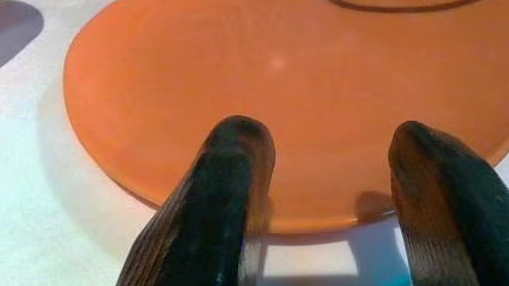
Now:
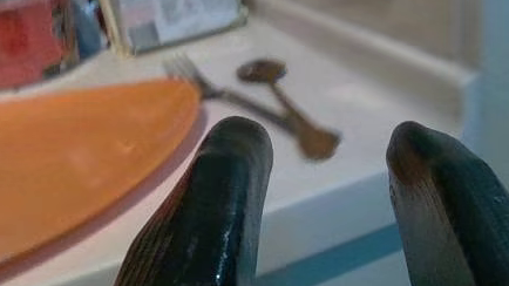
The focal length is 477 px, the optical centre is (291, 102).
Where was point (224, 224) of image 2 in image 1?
on the gripper
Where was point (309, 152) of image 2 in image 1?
out of view
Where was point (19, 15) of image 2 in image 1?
out of view
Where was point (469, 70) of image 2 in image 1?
out of view
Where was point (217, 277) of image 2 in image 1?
on the gripper
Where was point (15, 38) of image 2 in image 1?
out of view
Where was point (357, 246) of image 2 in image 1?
out of view
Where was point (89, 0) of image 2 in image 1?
out of view
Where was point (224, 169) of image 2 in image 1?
on the gripper
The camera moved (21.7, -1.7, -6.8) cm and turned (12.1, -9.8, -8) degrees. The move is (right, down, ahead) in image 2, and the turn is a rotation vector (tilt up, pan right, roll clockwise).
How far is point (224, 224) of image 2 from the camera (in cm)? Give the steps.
Same point in image 1: it moves with the camera, so can't triangulate
Depth by eye: about 6.5 cm
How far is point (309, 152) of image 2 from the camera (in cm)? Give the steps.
Same point in image 1: out of view, so can't triangulate
Depth by eye: about 26.8 cm
